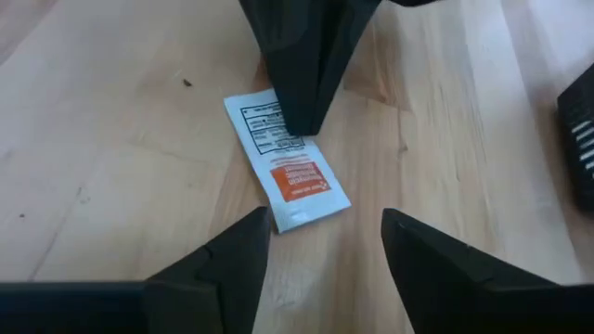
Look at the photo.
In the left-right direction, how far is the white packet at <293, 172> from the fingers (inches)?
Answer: left 0.5 in
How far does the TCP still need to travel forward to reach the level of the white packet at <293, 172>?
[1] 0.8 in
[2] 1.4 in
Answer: [1]
